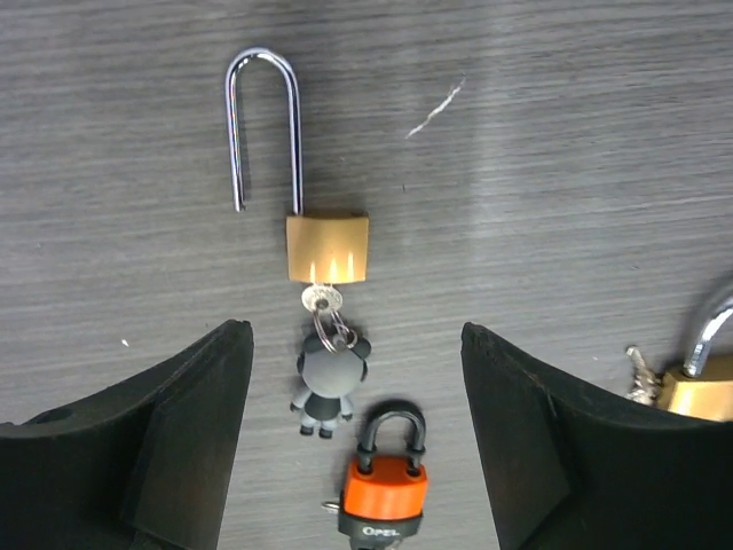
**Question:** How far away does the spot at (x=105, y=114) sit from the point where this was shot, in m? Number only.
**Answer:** 0.147

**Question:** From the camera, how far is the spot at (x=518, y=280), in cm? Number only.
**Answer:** 19.2

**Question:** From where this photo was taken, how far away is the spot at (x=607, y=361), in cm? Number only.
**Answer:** 22.0

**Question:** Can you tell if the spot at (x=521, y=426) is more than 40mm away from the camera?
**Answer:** Yes.

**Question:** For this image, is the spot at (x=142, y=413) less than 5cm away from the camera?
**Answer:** No.

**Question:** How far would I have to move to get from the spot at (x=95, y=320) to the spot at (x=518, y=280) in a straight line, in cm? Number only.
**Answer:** 18.0

